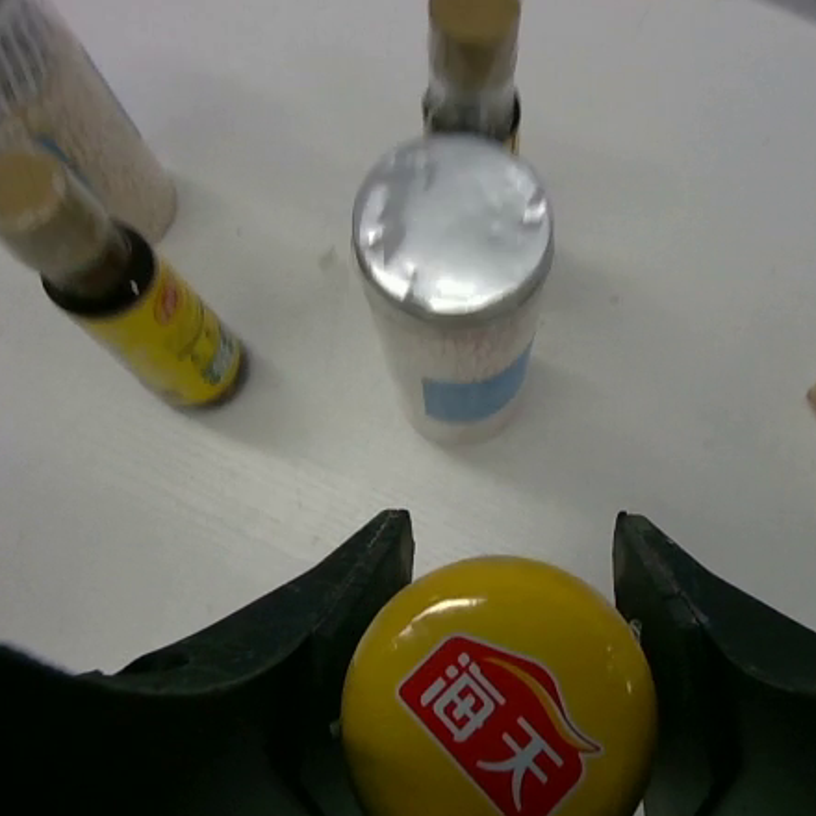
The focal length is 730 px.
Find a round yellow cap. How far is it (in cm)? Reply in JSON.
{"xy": [499, 733], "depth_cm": 7.4}
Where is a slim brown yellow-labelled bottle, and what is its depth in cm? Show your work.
Position in the image: (138, 308)
Endpoints: (69, 314), (143, 240)
Span in the image = √((143 - 69)² + (314 - 240)²) = 105 px
True span ≈ 3.4 cm
Depth = focal length × true span / span in the image = 730 × 3.4 / 105 = 23.6 cm
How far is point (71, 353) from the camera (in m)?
0.337
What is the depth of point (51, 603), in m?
0.307
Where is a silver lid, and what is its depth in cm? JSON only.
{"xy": [451, 280], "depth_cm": 20.1}
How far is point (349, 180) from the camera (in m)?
0.371
